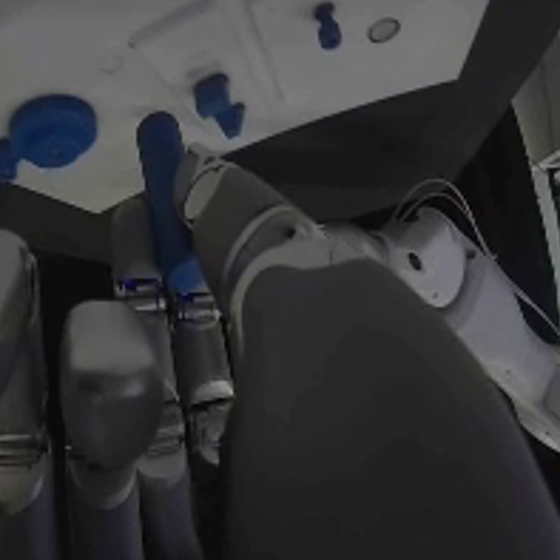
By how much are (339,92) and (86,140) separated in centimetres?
19.9

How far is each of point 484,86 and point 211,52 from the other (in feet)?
0.945

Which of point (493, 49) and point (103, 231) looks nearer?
point (493, 49)

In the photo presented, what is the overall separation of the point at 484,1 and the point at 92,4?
0.250 meters

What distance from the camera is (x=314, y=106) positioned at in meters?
0.318

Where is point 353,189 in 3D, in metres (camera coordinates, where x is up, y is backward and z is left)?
(0.111, -0.569, -0.110)

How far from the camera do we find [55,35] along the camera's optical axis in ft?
0.535

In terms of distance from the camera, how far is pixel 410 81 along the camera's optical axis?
1.031 ft

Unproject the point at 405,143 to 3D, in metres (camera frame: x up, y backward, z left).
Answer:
(0.136, -0.449, -0.152)

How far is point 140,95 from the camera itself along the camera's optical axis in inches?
9.47

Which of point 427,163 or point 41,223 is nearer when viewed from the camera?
point 41,223

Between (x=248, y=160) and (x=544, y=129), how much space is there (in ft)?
5.384

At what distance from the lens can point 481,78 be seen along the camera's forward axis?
0.335m

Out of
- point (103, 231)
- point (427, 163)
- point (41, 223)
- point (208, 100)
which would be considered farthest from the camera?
point (427, 163)

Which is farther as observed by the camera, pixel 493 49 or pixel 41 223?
pixel 41 223

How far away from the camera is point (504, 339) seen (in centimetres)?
46.5

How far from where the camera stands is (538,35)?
0.276 m

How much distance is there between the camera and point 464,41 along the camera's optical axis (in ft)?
0.897

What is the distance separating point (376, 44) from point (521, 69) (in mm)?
192

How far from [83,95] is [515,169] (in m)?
1.717

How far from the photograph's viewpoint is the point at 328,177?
49.6 centimetres

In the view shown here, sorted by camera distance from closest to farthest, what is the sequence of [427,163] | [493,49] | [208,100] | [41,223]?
1. [208,100]
2. [493,49]
3. [41,223]
4. [427,163]

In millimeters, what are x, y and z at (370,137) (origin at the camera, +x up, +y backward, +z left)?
(128, -416, -101)
